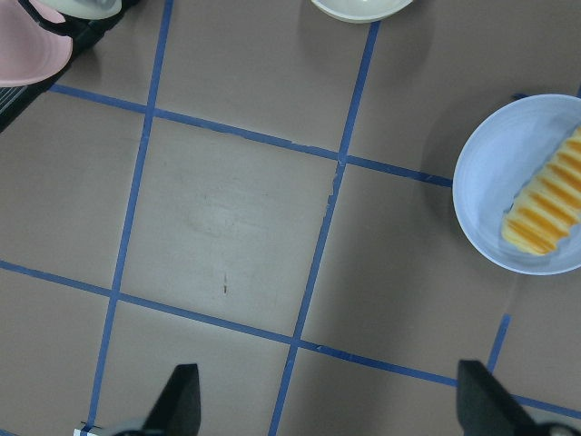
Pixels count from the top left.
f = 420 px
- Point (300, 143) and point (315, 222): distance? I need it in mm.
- approximately 98 millimetres
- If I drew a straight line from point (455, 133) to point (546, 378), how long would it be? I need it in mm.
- approximately 324 millimetres
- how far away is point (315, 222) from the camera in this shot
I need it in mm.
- approximately 515 millimetres
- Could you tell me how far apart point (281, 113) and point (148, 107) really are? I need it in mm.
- approximately 163 millimetres
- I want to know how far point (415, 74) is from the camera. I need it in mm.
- approximately 484 millimetres
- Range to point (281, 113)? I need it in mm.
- approximately 501 millimetres
